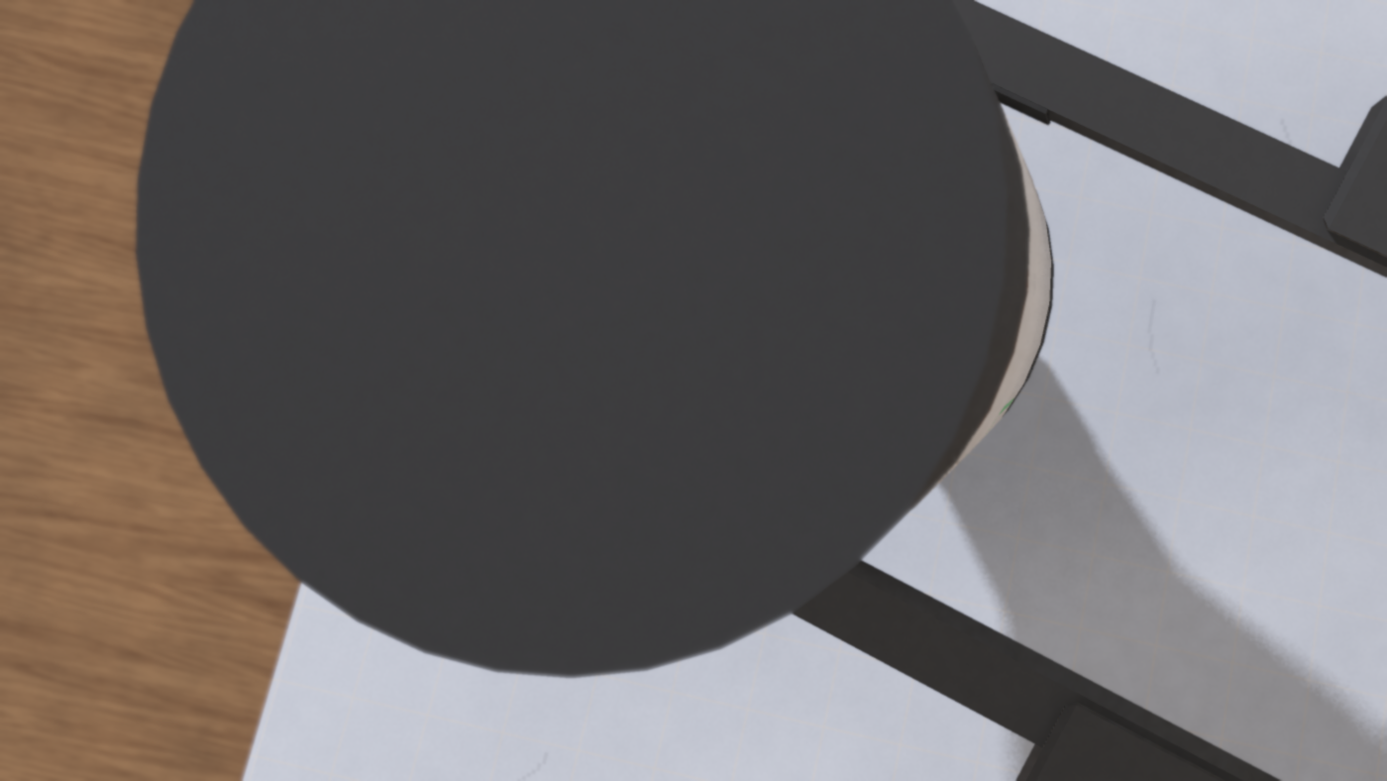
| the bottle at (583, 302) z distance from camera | 12.0 cm |
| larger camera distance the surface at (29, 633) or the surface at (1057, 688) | the surface at (29, 633) |
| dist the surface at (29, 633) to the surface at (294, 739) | 90.0 cm |
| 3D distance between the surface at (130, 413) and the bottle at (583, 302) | 115.3 cm |
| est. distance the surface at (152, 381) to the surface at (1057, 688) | 107.8 cm |
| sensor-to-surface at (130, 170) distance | 126.4 cm |
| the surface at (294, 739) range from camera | 34.6 cm |
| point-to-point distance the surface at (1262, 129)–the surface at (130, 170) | 102.3 cm |
